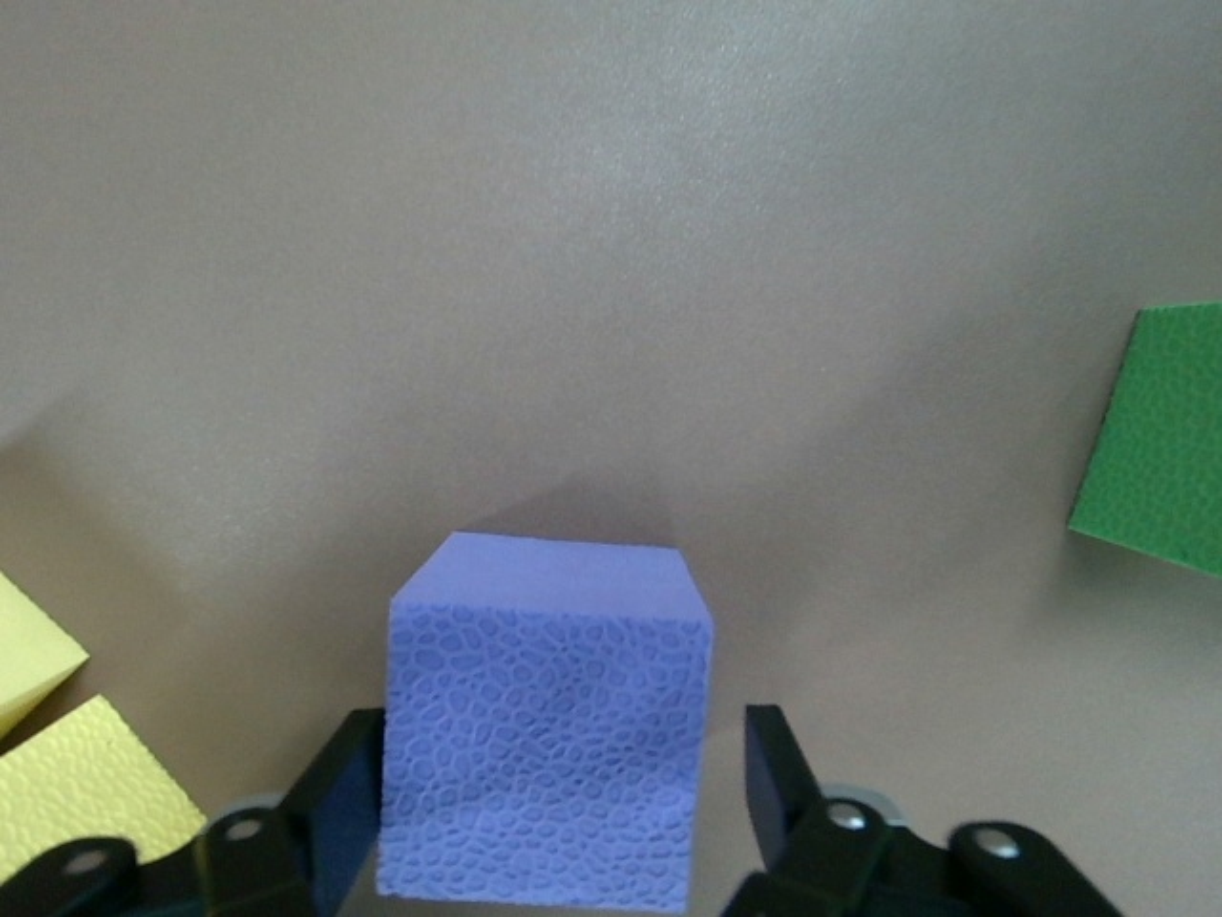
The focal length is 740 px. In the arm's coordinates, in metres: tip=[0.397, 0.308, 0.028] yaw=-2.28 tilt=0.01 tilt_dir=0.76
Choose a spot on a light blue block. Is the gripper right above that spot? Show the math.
Light blue block: pixel (548, 669)
Going straight down, the gripper lands at: (566, 730)
Gap right in the image ≈ 0.000 m
Gap up in the image ≈ 0.023 m
Image right, in the arm's axes = (cos(yaw), sin(yaw)) = (cos(-2.28), sin(-2.28)) = (-0.651, -0.759)
Image up, in the arm's axes = (-sin(yaw), cos(yaw)) = (0.759, -0.651)
Move = gap right * image right + gap up * image up = 0.000 * (-0.651, -0.759) + 0.023 * (0.759, -0.651) = (0.017, -0.015) m
Target = tip + move = (0.397, 0.308) + (0.017, -0.015) = (0.414, 0.293) m
Distance to move = sqrt(0.017^2 + (-0.015)^2) = 0.023 m
Lined up (within 0.02 m)? 0.023 >= 0.02, so no
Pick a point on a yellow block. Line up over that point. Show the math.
Yellow block: pixel (83, 778)
Going straight down, the gripper lands at: (566, 730)
Gap right in the image ≈ -0.121 m
Gap up in the image ≈ -0.018 m
Image right, in the arm's axes = (cos(yaw), sin(yaw)) = (cos(-2.28), sin(-2.28)) = (-0.651, -0.759)
Image up, in the arm's axes = (-sin(yaw), cos(yaw)) = (0.759, -0.651)
Move = gap right * image right + gap up * image up = -0.121 * (-0.651, -0.759) + (-0.018) * (0.759, -0.651) = (0.065, 0.104) m
Target = tip + move = (0.397, 0.308) + (0.065, 0.104) = (0.462, 0.412) m
Distance to move = sqrt(0.065^2 + 0.104^2) = 0.123 m
Lined up already (within 0.02 m)? 0.123 >= 0.02, so no
